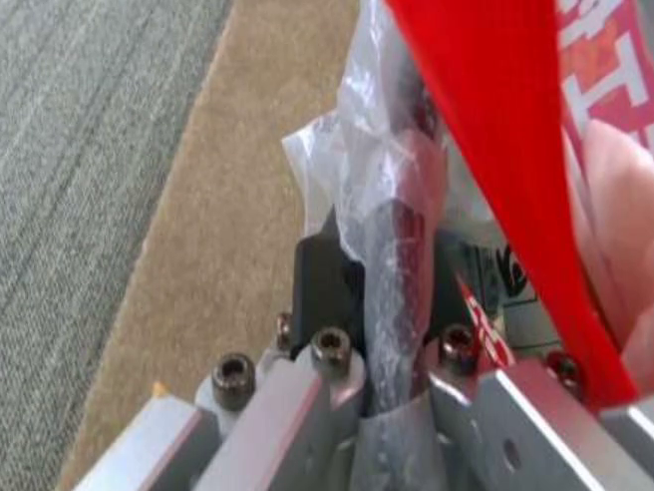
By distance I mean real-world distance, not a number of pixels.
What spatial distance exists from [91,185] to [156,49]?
0.591ft

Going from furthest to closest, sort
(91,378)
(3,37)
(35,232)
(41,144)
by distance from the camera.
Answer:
(3,37) > (41,144) > (35,232) > (91,378)

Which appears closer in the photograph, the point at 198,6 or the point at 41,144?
the point at 41,144

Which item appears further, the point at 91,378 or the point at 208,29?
the point at 208,29

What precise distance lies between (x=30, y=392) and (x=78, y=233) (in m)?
0.126

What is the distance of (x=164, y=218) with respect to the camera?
48.8cm

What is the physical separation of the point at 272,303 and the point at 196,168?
0.506 feet

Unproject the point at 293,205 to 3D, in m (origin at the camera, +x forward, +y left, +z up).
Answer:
(0.515, 0.035, 0.032)

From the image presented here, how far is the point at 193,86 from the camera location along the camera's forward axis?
0.587 meters

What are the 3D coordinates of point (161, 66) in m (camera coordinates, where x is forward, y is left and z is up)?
(0.597, 0.207, 0.167)

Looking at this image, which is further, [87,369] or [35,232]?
[35,232]

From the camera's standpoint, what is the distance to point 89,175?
505mm

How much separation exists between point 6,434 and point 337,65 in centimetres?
47.2

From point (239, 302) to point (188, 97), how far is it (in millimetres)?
230

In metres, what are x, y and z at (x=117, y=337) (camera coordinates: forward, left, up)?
(0.423, 0.184, -0.061)

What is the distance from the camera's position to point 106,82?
22.53 inches

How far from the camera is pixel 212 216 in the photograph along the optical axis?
0.496m

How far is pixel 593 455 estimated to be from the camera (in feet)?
0.240

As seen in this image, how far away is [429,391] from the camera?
10.6 centimetres

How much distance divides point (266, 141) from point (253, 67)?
102 mm

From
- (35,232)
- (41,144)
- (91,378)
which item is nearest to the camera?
(91,378)

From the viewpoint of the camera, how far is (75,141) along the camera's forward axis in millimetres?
525

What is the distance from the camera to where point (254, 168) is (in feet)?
1.752
